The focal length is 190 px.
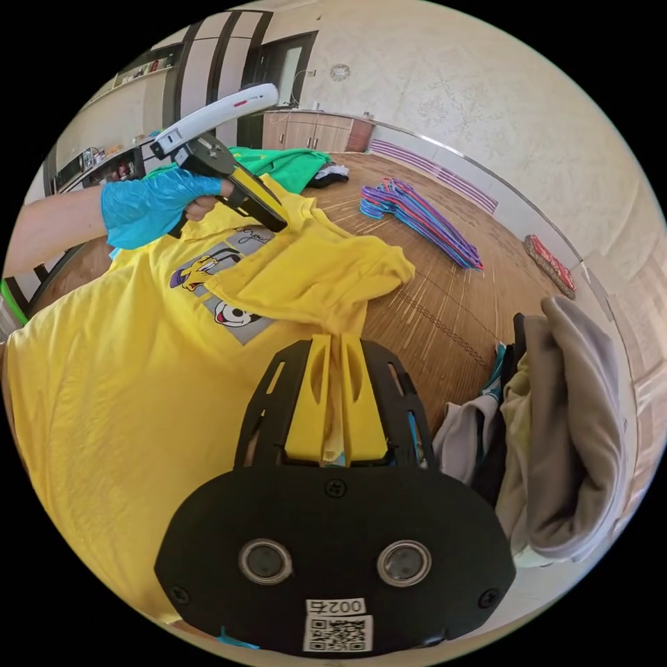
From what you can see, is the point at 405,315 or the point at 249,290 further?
the point at 405,315

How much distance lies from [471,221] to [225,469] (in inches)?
49.02

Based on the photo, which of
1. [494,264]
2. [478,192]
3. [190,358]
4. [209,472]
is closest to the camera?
[209,472]

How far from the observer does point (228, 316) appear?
7.71 inches

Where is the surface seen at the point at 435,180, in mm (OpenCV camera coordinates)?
(876, -1383, 1246)

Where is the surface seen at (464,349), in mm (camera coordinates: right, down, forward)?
(201, 19, 265)

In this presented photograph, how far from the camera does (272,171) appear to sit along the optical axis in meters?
0.37

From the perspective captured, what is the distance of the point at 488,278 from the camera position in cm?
43.5

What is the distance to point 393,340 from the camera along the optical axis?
0.24 metres

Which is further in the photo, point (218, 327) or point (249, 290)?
point (249, 290)

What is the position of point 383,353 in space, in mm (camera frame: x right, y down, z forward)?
(25, 8, 99)

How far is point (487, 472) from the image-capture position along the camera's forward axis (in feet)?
0.40

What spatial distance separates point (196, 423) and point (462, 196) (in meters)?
2.10

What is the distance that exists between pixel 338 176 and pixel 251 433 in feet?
2.38

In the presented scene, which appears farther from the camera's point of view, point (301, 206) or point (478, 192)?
point (478, 192)

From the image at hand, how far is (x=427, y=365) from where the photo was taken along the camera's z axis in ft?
0.76

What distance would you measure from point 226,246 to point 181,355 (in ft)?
0.58

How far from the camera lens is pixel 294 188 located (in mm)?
398

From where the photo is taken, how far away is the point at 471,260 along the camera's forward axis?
346mm

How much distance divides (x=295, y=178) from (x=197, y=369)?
50.1cm

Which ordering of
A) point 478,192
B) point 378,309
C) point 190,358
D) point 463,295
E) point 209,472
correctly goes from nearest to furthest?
point 209,472, point 190,358, point 378,309, point 463,295, point 478,192

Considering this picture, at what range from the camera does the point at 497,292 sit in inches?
16.22

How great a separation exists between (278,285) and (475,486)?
12.03 inches
